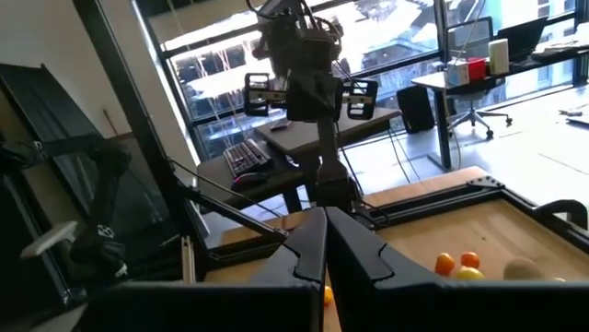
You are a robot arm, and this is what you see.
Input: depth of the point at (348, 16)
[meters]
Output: 3.51
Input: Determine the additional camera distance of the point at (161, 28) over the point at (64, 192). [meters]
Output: 1.23
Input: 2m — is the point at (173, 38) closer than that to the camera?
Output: no
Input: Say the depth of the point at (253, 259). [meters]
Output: 0.73
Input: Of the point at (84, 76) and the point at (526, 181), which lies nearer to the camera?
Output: point at (526, 181)
